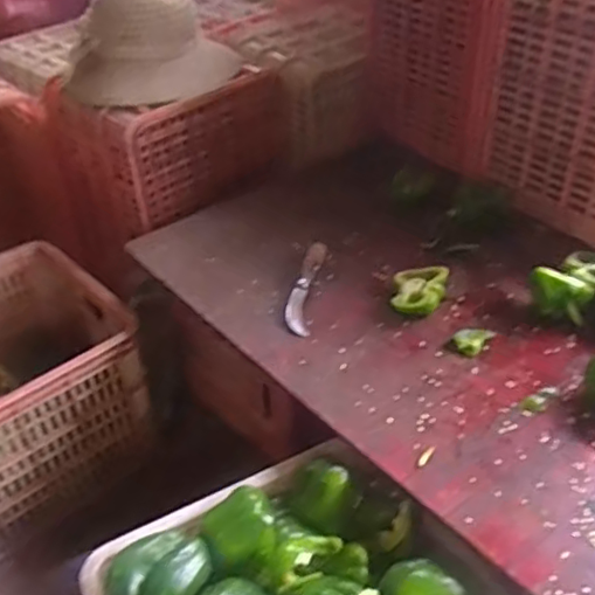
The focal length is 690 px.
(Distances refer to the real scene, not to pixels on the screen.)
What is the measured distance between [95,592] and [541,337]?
613 mm

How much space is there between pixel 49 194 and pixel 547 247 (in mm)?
1143

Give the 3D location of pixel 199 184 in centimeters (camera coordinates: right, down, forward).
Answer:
(-19.8, -22.8, 138.9)

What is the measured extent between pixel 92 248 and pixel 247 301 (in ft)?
2.74

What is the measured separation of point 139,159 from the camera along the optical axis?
4.121 feet

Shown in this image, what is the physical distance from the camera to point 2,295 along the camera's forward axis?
56.68 inches

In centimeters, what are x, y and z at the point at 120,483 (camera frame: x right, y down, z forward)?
(-32.1, 33.8, 122.6)

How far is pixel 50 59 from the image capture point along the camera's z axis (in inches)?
67.11

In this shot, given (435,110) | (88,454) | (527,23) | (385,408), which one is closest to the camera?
(385,408)

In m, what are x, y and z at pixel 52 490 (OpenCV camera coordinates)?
(-0.414, 0.325, 1.133)

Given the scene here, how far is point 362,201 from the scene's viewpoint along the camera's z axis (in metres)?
1.24

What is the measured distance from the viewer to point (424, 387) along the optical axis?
2.682ft

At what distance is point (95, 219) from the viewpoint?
1.63m

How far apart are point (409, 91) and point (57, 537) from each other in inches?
41.01

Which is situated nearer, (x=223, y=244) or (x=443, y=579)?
(x=443, y=579)

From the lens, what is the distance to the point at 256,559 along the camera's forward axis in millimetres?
704

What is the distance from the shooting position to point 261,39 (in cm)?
160.6

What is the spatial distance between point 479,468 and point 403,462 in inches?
3.10

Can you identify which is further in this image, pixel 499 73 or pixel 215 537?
pixel 499 73

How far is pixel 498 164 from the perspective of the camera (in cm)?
115.7

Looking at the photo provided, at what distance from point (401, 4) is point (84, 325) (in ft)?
2.74

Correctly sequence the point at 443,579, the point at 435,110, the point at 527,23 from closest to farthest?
the point at 443,579
the point at 527,23
the point at 435,110
